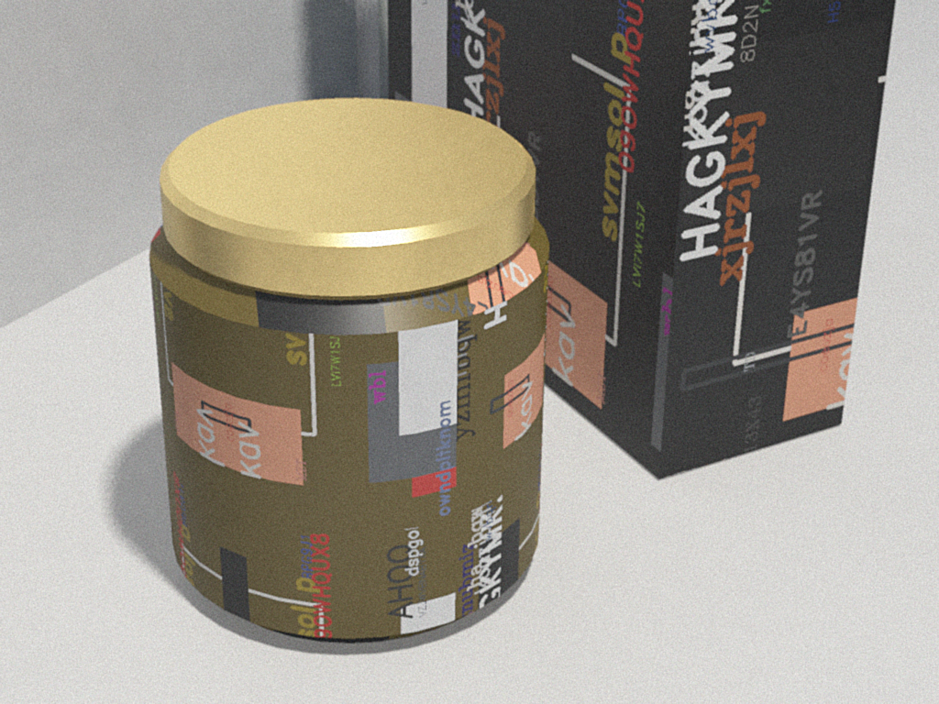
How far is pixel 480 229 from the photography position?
0.364 m

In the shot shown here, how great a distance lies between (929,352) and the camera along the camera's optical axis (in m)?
0.530

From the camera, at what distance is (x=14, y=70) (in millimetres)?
514

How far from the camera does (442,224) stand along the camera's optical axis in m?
0.359

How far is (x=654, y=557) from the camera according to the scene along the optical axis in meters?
0.434

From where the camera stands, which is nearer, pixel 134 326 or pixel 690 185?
pixel 690 185

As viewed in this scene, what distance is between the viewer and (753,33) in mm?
416

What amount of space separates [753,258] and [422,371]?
0.118 m

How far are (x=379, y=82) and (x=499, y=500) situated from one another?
12.36 inches

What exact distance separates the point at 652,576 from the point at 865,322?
0.515 ft

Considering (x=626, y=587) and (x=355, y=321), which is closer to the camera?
(x=355, y=321)

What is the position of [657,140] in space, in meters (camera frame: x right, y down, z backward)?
(0.046, -0.051, -0.429)

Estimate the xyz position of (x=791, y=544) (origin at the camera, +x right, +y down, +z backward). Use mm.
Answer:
(80, 48, -440)

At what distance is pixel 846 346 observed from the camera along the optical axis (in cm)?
47.8

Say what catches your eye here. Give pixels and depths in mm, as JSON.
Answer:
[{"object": "jar", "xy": [351, 365], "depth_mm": 362}]

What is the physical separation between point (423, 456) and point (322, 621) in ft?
0.155

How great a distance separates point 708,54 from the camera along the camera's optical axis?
41.2 centimetres

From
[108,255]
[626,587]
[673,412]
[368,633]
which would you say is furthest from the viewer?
[108,255]
